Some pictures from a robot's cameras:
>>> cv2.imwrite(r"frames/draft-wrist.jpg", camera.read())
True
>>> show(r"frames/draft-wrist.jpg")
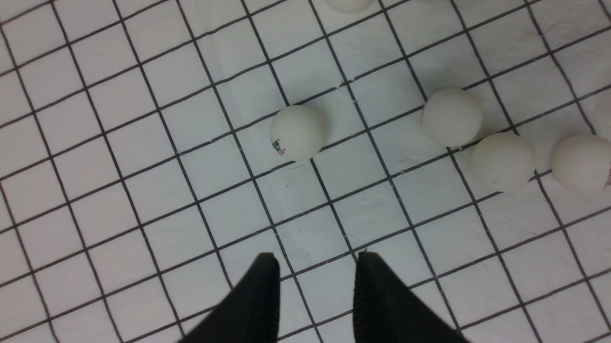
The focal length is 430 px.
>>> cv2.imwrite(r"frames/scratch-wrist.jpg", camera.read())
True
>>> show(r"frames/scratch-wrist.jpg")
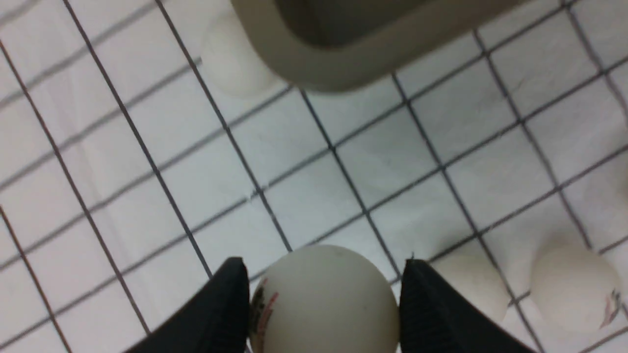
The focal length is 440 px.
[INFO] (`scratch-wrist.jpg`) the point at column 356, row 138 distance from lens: 8.9 in
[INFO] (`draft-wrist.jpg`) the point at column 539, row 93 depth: 12.2 in
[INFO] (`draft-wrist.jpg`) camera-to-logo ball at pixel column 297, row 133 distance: 11.3 in
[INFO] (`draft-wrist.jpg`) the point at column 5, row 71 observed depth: 13.7 in
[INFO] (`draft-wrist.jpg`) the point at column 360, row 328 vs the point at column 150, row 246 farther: the point at column 150, row 246
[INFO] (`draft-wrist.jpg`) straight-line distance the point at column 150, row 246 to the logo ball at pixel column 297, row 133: 5.7 in
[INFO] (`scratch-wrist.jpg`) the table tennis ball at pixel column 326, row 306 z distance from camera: 4.4 in
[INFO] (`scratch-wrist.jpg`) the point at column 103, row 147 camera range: 9.3 in
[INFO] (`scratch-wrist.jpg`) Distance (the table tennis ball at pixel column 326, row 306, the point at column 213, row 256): 5.4 in
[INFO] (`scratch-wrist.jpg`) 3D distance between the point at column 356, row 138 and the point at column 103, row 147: 5.3 in
